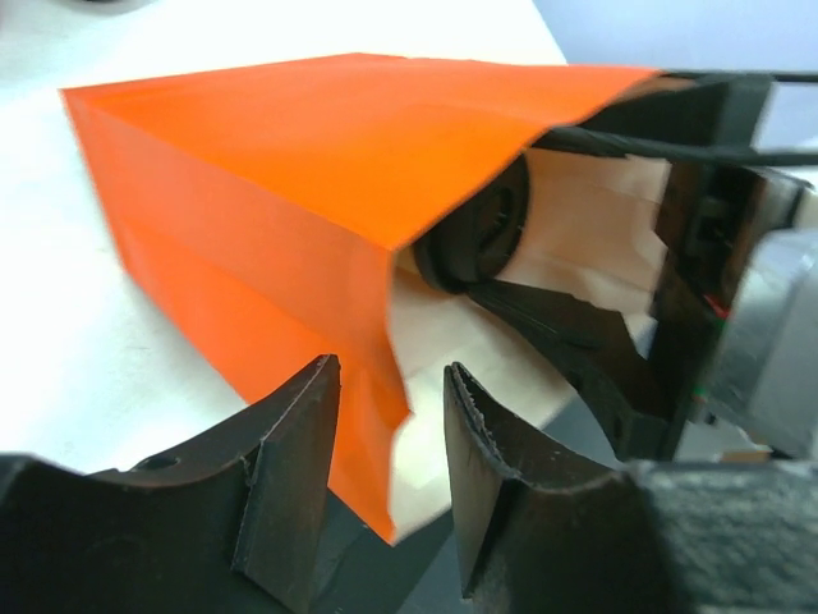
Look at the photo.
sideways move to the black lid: Right: 39 millimetres.
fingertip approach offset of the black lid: 103 millimetres.
